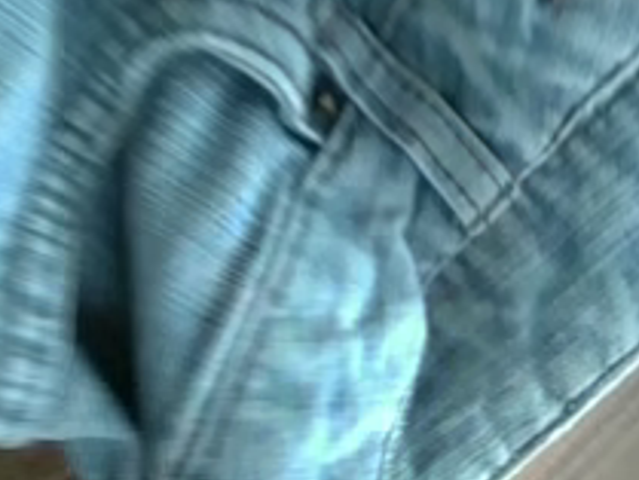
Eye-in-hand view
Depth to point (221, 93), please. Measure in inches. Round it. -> 6
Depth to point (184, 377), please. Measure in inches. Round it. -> 6
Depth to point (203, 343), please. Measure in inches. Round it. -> 6
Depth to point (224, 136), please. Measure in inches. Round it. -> 6
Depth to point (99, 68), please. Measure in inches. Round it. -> 6
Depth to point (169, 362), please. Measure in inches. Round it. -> 6
